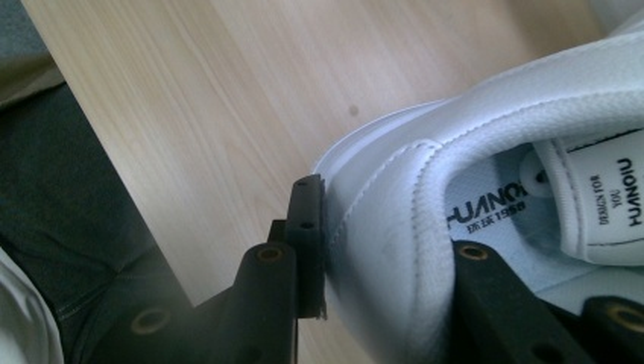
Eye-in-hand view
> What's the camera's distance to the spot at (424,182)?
8 centimeters.
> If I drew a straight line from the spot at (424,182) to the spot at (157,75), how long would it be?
20 centimeters.
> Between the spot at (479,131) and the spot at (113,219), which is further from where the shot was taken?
The spot at (113,219).
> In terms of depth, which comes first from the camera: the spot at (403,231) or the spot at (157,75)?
The spot at (403,231).
